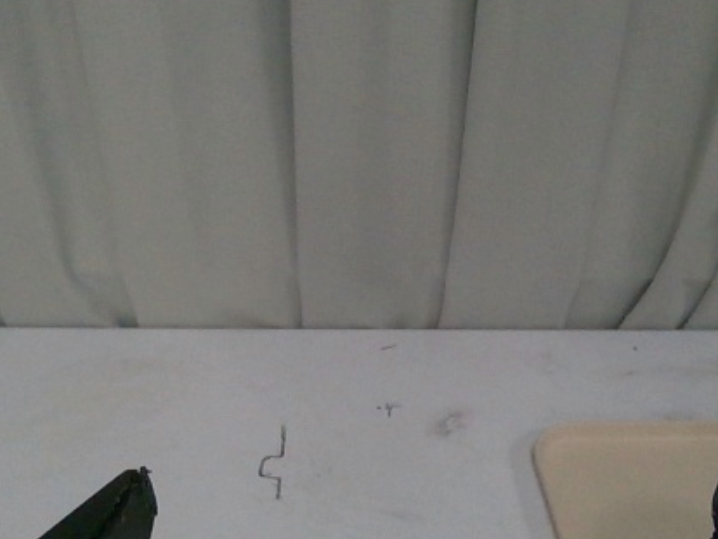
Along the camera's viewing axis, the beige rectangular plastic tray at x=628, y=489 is 44.7 centimeters out.
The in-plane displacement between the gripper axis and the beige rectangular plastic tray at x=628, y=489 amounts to 16.8 centimeters right and 25.0 centimeters down.
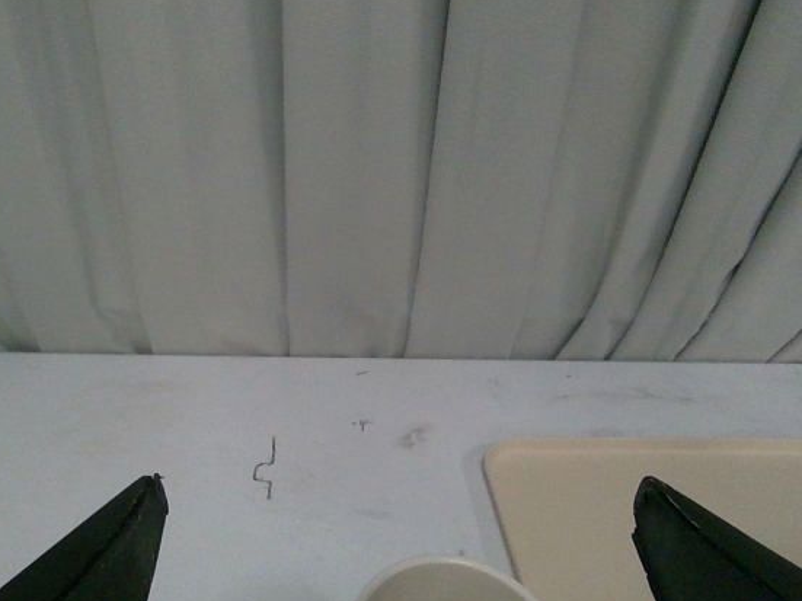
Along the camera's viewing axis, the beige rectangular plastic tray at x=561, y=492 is 44.8 centimeters out.
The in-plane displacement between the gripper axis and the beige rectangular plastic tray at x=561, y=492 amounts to 16.6 centimeters right and 25.1 centimeters down.
